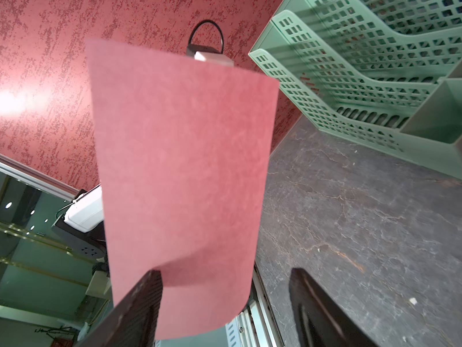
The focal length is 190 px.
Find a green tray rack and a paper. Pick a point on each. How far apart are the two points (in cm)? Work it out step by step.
Green tray rack: at (444, 135), depth ≈ 28.7 cm
Paper: at (184, 114), depth ≈ 7.3 cm
Difference across the image ≈ 34.5 cm
Depth difference = 28.7 - 7.3 = 21.4 cm
Total distance = sqrt(difference across the image^2 + depth difference^2) = sqrt(34.5^2 + 21.4^2) = 40.6 cm
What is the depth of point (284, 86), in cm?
44.6
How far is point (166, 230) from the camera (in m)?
0.087
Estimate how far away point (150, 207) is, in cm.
8.2
